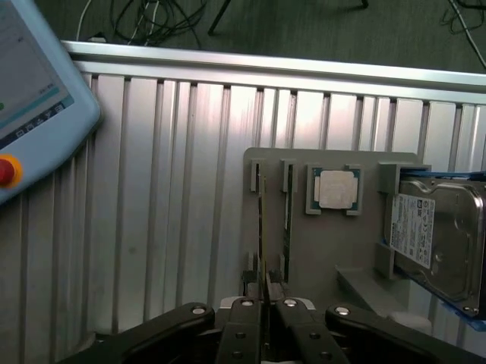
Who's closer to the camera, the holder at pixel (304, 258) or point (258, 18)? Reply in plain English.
Between the holder at pixel (304, 258) and point (258, 18), the lens is nearest to the holder at pixel (304, 258).

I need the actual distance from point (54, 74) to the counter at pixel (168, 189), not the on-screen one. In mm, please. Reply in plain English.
Going straight from point (54, 74) to the counter at pixel (168, 189) covers 175 mm.

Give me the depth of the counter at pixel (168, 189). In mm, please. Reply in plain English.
The distance from the camera to the counter at pixel (168, 189) is 362 mm.

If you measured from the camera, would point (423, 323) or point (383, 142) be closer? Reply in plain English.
Comparing point (423, 323) with point (383, 142), the nearer to the camera is point (423, 323).

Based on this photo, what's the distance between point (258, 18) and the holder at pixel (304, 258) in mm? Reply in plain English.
The vector from point (258, 18) to the holder at pixel (304, 258) has a length of 1059 mm.

